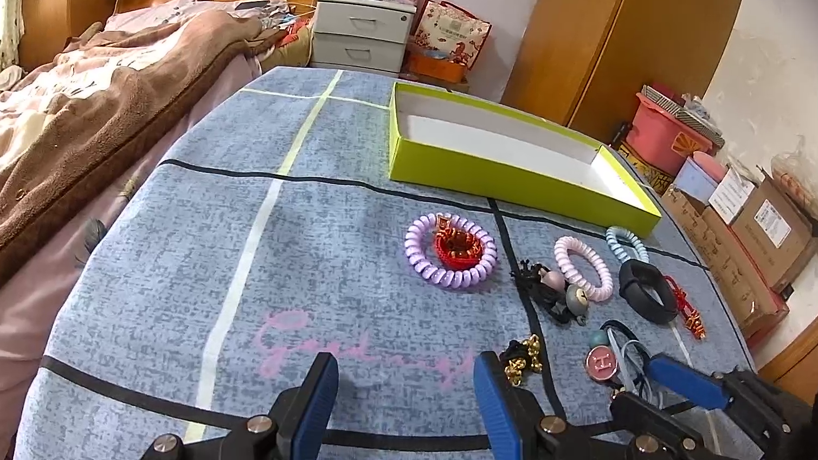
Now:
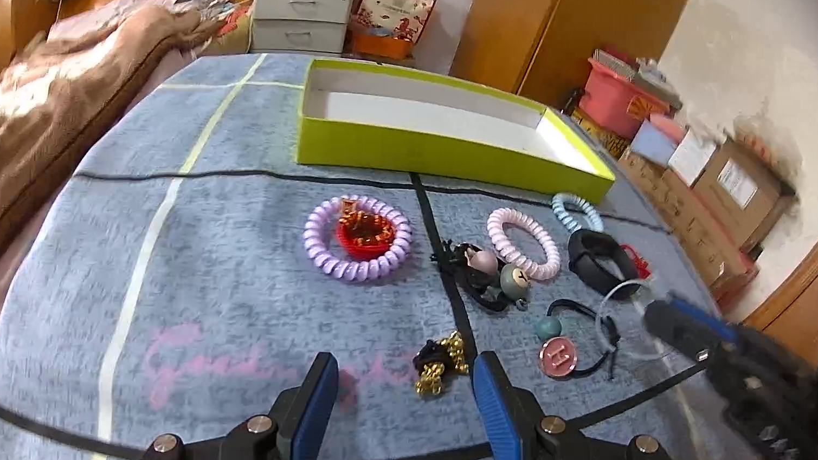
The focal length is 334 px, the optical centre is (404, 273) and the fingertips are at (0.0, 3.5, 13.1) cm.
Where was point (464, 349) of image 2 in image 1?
[540, 350]
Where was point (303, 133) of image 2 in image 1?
[398, 152]
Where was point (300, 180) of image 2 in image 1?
[394, 195]
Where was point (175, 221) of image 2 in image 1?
[280, 218]
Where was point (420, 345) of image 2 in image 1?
[503, 345]
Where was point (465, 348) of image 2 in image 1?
[540, 350]
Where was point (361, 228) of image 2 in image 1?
[453, 243]
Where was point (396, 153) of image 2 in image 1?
[476, 179]
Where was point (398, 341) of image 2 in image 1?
[485, 340]
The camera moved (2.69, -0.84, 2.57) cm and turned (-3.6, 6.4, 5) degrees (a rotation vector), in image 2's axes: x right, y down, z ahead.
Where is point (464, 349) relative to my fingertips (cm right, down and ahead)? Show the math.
In image 1: (540, 350)
Lens distortion: too large to triangulate
Depth by eye ≈ 14.3 cm
Right of the camera = (x - centre x) * depth / focal length = (464 - 404) * 14.3 / 334 = 2.6 cm
Down from the camera = (y - centre y) * depth / focal length = (349 - 273) * 14.3 / 334 = 3.3 cm
Offset = (right, down, depth) - fingertips = (2.6, 3.3, 14.3) - (0.0, 3.5, 13.1) = (2.6, -0.2, 1.2) cm
Would the fingertips close on that exact spot? maybe
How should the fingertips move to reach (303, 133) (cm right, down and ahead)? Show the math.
In image 1: (398, 152)
Lens distortion: too large to triangulate
Depth by eye ≈ 18.4 cm
Right of the camera ≈ -6.1 cm
Down from the camera ≈ -8.5 cm
Offset = (right, down, depth) - fingertips = (-6.1, -8.5, 18.4) - (0.0, 3.5, 13.1) = (-6.1, -12.0, 5.3) cm
Would the fingertips close on that exact spot? no
